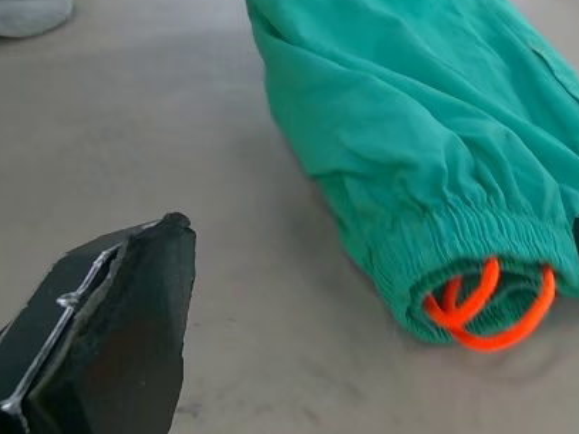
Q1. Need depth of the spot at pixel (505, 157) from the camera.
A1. 20.3 cm

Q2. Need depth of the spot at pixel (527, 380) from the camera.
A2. 19.9 cm

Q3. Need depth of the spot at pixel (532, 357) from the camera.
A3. 20.5 cm

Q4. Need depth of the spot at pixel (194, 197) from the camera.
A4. 26.1 cm

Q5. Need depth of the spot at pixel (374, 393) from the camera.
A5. 19.7 cm

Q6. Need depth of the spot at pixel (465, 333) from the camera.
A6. 20.0 cm

